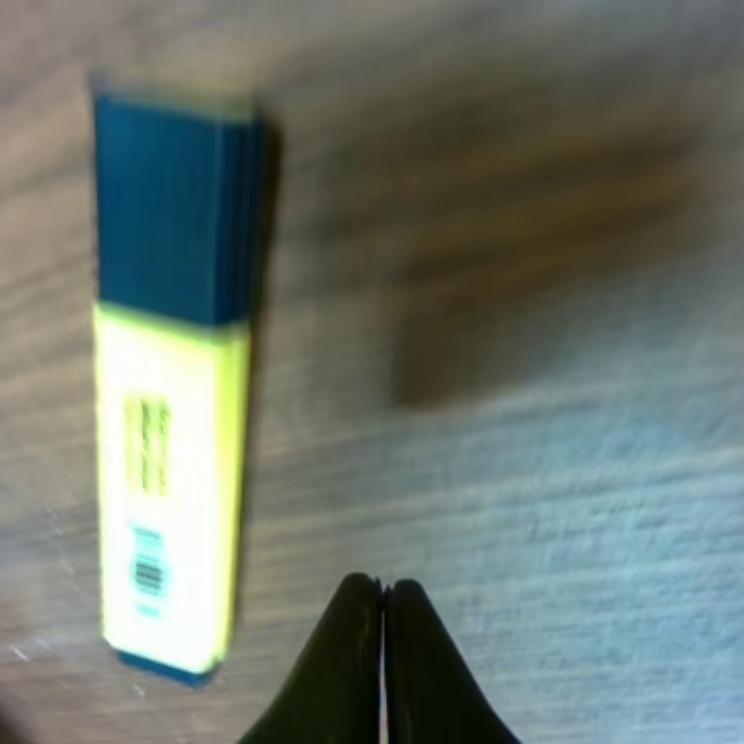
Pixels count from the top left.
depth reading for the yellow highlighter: 10 cm
